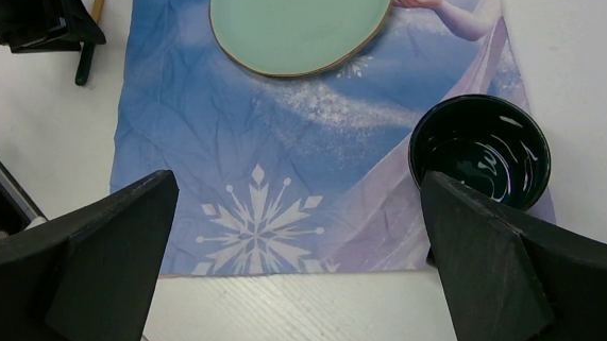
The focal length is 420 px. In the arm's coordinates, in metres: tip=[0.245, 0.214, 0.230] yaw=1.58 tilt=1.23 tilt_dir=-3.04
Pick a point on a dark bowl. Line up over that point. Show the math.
Dark bowl: at (479, 151)
Spot straight below the gripper: (368, 235)
Gap right in the image ≈ 0.096 m
Gap up in the image ≈ 0.063 m
Image right, in the arm's axes = (cos(yaw), sin(yaw)) = (cos(1.58), sin(1.58)) = (-0.009, 1.000)
Image up, in the arm's axes = (-sin(yaw), cos(yaw)) = (-1.000, -0.009)
Move = gap right × image right + gap up × image up = 0.096 × (-0.009, 1.000) + 0.063 × (-1.000, -0.009) = (-0.064, 0.095) m
Target = tip + move = (0.245, 0.214) + (-0.064, 0.095) = (0.181, 0.309) m
Distance to move = √((-0.064)² + 0.095²) = 0.115 m
Lined up before the move (within 0.02 m)? 0.115 ≥ 0.02, so no
